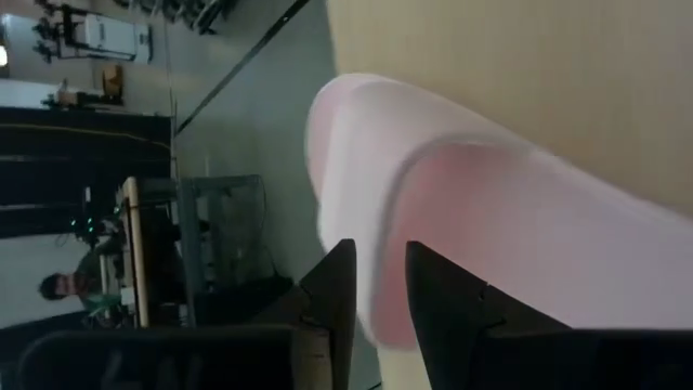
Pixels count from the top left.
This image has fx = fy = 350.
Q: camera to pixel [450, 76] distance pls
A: approx. 0.6 ft
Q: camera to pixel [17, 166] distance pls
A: approx. 11.1 ft
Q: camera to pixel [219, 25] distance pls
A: approx. 9.8 ft
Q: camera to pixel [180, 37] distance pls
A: approx. 12.7 ft
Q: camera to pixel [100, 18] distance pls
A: approx. 15.6 ft
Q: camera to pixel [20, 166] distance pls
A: approx. 11.1 ft
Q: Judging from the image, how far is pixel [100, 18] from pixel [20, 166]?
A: approx. 8.4 ft
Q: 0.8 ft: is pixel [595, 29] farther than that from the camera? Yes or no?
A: no
